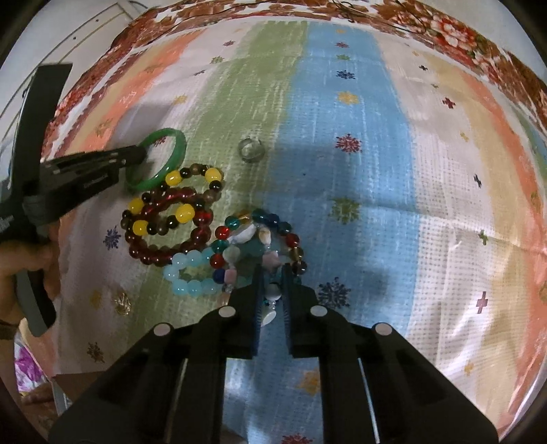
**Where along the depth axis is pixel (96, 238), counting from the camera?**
About 15.2 centimeters.

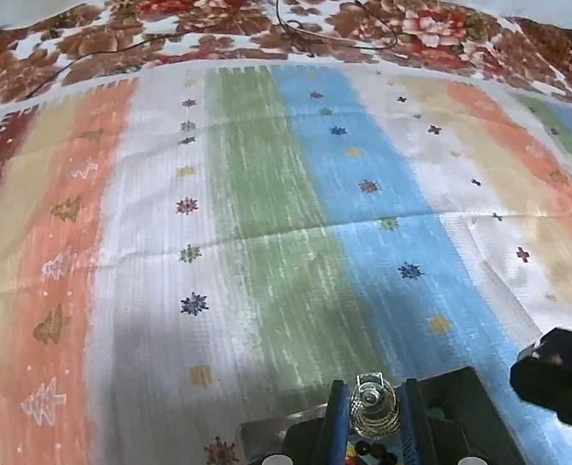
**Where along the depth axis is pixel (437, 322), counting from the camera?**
About 29.5 centimeters.

